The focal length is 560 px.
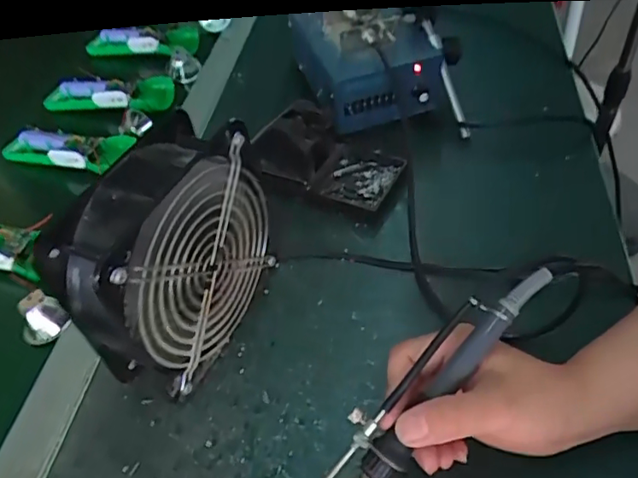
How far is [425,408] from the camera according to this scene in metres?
0.285

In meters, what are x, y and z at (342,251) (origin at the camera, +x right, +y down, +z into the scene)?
(0.019, 0.010, 0.445)

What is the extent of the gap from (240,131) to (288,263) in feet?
0.463

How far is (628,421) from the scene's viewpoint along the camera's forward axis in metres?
0.312

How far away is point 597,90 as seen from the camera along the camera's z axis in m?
0.895

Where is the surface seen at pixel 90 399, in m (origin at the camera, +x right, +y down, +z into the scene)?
(-0.156, 0.110, 0.381)

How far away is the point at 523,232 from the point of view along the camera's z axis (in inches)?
22.31

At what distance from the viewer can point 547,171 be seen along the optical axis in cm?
48.6

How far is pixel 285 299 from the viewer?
42.6 cm

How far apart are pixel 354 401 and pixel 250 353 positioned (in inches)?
3.17

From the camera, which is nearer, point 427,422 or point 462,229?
point 427,422

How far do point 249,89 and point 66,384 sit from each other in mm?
407

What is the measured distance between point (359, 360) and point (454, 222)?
21.6 centimetres

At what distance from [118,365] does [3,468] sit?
0.307ft

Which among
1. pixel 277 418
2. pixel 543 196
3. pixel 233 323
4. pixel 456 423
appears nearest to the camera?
pixel 456 423

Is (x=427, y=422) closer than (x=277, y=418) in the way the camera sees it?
Yes

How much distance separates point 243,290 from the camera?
1.329 feet

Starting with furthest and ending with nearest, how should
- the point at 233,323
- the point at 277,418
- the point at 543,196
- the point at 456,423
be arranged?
the point at 543,196 > the point at 233,323 > the point at 277,418 > the point at 456,423

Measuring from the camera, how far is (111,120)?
1.817ft

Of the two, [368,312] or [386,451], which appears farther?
[368,312]

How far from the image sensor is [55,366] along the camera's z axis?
1.303 ft

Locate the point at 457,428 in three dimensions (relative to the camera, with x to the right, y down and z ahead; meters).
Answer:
(0.070, 0.095, 0.281)

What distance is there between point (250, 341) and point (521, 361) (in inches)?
7.40
